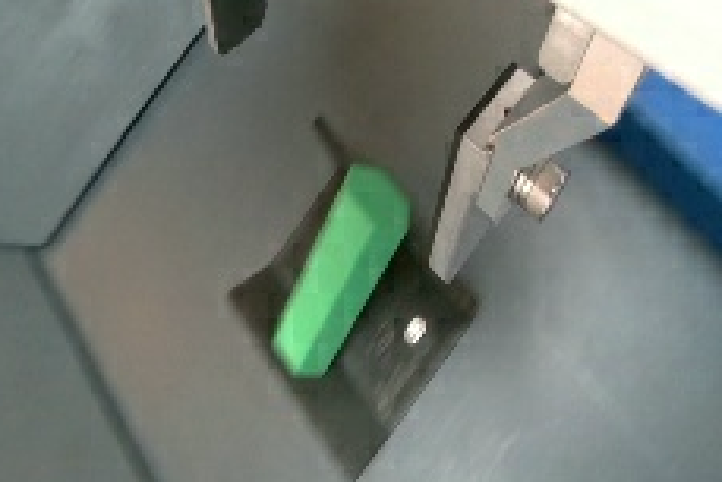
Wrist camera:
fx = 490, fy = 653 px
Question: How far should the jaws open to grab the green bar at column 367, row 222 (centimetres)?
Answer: 3.9 centimetres

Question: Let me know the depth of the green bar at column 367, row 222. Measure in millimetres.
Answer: 250 millimetres

